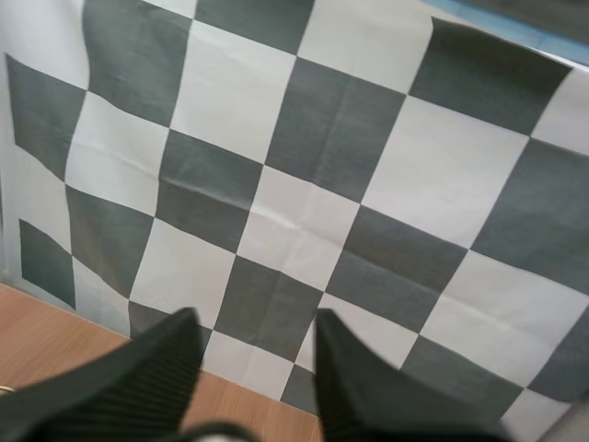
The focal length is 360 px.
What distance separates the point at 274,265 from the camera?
575mm

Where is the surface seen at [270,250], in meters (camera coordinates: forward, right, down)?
(0.569, -0.042, 0.040)

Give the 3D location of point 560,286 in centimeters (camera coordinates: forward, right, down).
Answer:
(47.1, 35.1, 8.3)

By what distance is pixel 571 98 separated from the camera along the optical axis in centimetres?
40.6

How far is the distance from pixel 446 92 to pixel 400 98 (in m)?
0.055

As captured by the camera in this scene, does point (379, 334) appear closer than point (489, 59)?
No

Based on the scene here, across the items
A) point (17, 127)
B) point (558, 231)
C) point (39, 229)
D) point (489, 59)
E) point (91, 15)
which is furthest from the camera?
point (39, 229)

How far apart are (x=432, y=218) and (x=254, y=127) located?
0.279 meters

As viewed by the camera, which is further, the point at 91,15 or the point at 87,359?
the point at 87,359

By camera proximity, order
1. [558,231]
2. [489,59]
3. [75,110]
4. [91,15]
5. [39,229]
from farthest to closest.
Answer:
[39,229]
[75,110]
[91,15]
[558,231]
[489,59]

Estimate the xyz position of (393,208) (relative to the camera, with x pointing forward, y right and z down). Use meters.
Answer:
(0.494, 0.134, -0.022)

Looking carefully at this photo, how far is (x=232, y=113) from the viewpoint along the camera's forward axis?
1.688ft

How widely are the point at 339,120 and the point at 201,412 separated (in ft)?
1.648

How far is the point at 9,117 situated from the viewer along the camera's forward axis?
2.004ft

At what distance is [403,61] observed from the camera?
439mm

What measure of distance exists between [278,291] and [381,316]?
16.8 cm

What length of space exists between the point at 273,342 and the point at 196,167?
320mm

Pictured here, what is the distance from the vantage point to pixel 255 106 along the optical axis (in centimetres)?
50.3

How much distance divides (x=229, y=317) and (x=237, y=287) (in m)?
0.061

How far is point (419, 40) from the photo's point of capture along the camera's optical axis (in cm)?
42.8

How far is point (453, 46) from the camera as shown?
419mm

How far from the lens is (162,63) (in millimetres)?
511

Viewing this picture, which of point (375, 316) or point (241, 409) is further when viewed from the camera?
point (241, 409)
